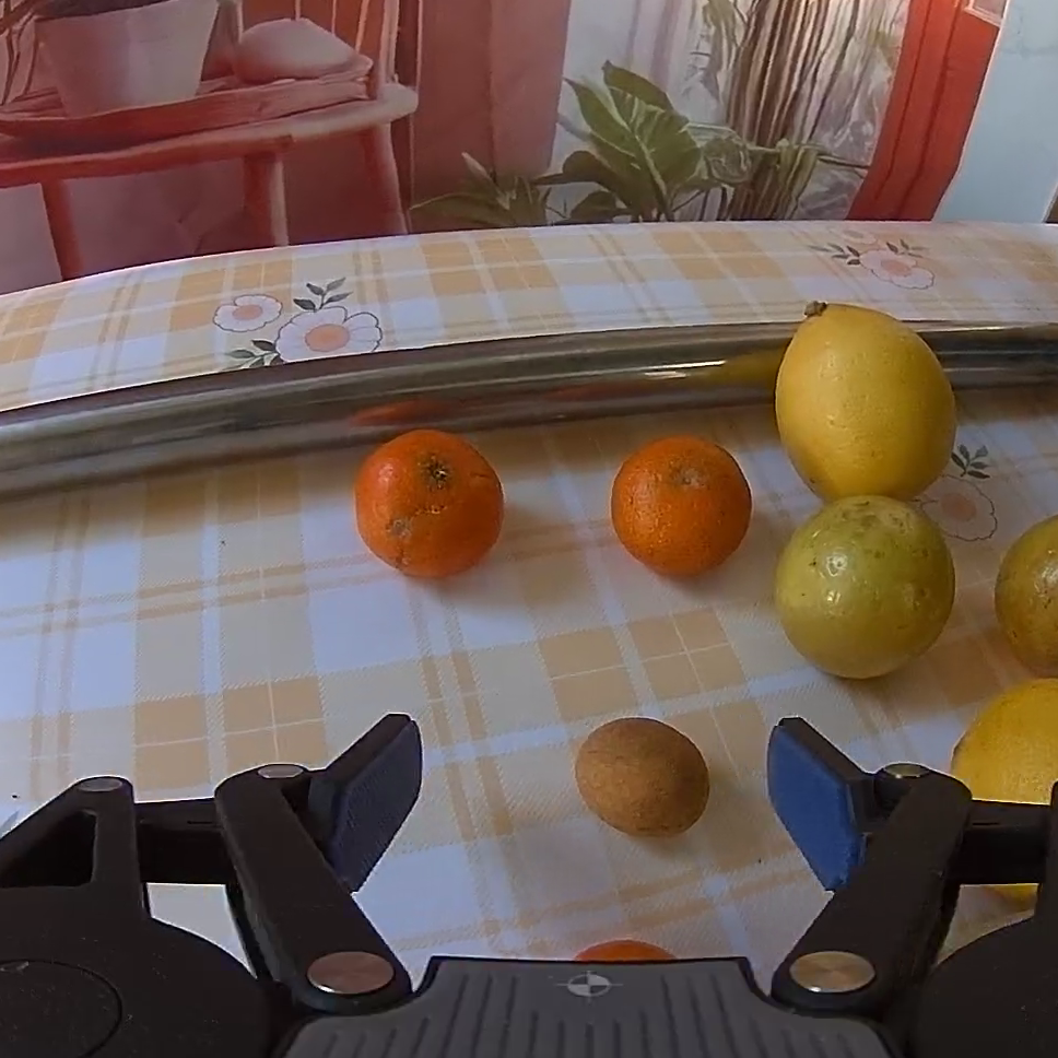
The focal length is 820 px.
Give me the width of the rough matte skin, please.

0.029 metres.

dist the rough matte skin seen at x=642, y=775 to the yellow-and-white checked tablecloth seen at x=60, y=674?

0.148 metres.

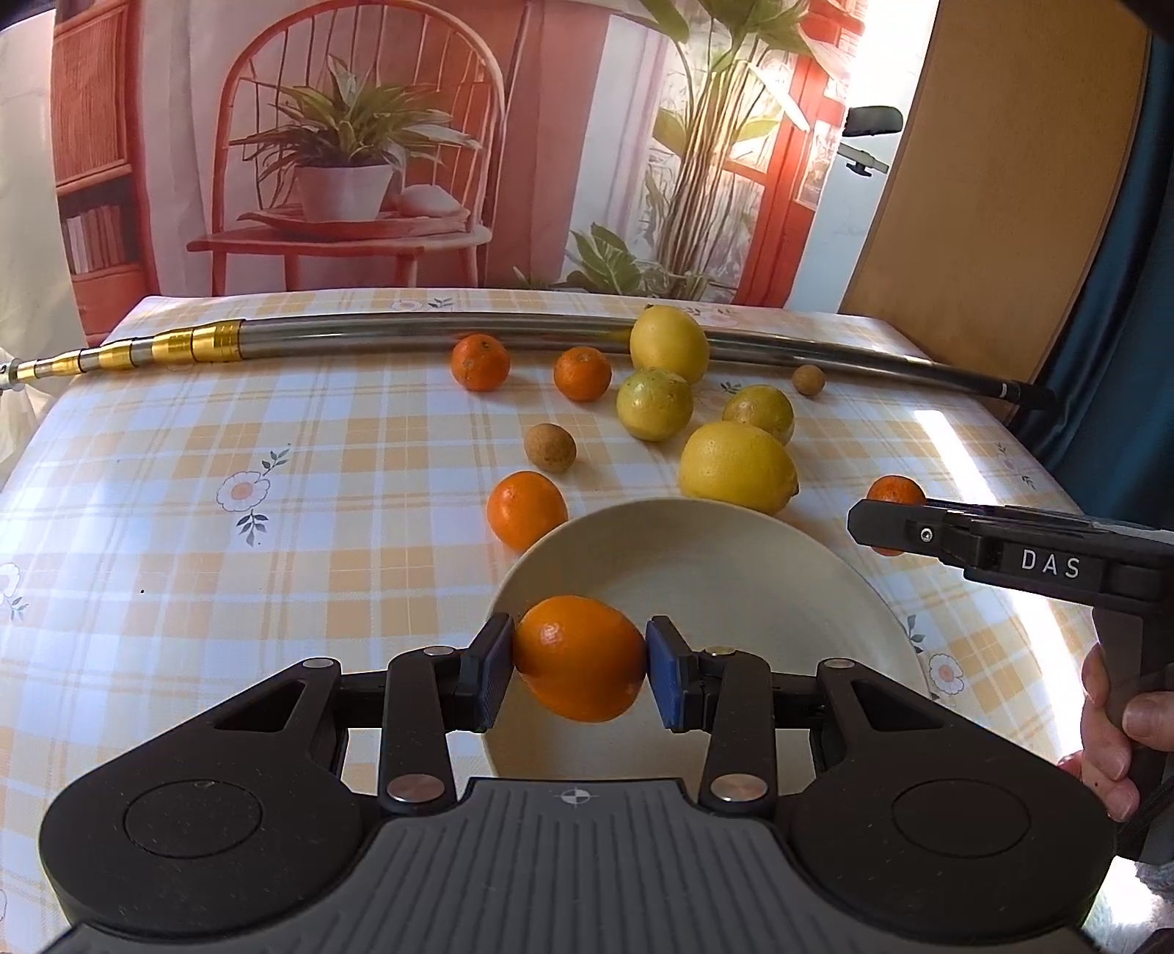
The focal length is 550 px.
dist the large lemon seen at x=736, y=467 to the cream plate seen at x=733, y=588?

0.060 metres.

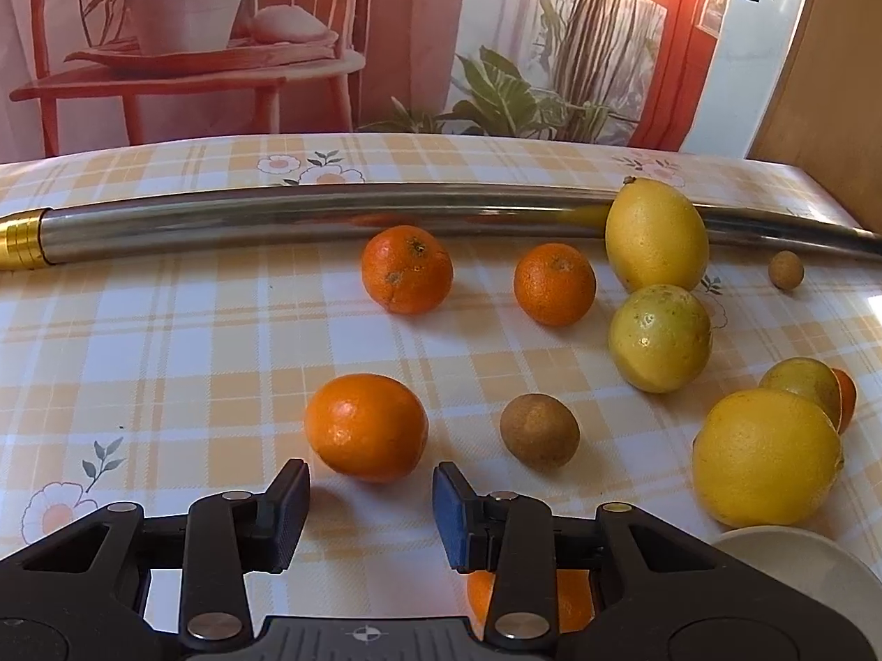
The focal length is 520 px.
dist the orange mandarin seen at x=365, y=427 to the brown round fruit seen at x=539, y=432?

0.061 metres.

